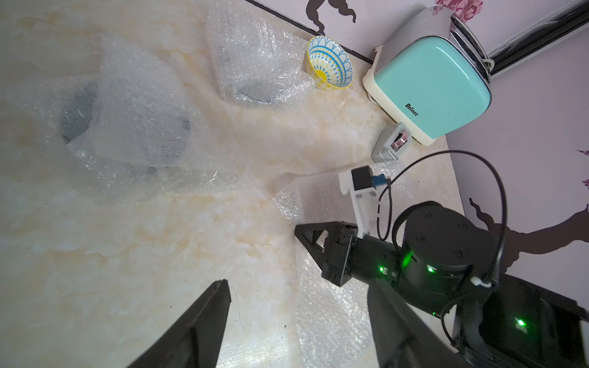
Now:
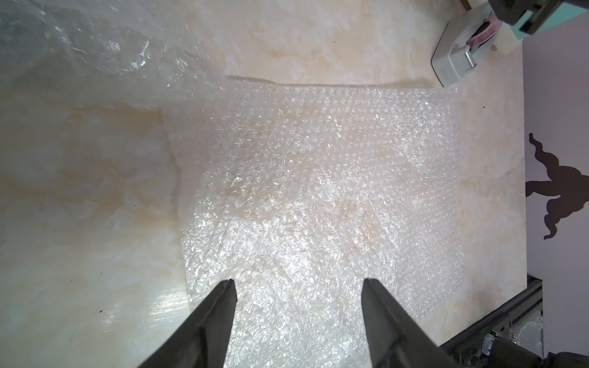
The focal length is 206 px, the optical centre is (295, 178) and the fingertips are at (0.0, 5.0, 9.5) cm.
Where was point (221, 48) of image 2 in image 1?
[242, 162]
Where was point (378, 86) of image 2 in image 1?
[335, 173]
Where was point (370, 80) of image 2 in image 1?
[329, 171]
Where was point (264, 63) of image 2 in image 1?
[265, 167]
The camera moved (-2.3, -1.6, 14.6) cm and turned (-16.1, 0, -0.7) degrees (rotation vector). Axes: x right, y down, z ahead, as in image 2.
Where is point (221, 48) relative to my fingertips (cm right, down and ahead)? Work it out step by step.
Same point in image 1: (242, 162)
Lens distortion: small, but non-square pixels can throw off triangulation
Estimated depth ≈ 17.6 cm
Right of the camera ≈ -6.3 cm
Down from the camera ≈ -10.4 cm
Offset = (right, down, depth) − fingertips = (-6.3, -10.4, 17.6) − (0.0, 5.0, 9.5) = (-6.3, -15.4, 8.1) cm
Would closing now pinch that exact spot? no
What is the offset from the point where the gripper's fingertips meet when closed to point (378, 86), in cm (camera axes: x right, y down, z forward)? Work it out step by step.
Same point in image 1: (335, 173)
Lens distortion: small
Corrected for the turn = (335, 173) rotated by (16.1, 0, 0.7) degrees = (337, 114)
Parallax in x = 337 − 378 = -41 px
Pixels from centre = 337 − 295 = 42 px
Depth = (focal length × move right − pixels from centre × move ahead) ÷ parallax = (206 × (-2.3) − 42 × 14.6) ÷ (-41) = (-473.8 − 613.2) ÷ (-41) = -1087 ÷ (-41) = 26.5 cm
Right of the camera ≈ 10.7 cm
Down from the camera ≈ -11.2 cm
Offset = (right, down, depth) − fingertips = (10.7, -11.2, 26.5) − (0.0, 5.0, 9.5) = (10.7, -16.2, 17.0) cm
Would closing now pinch that exact spot? no
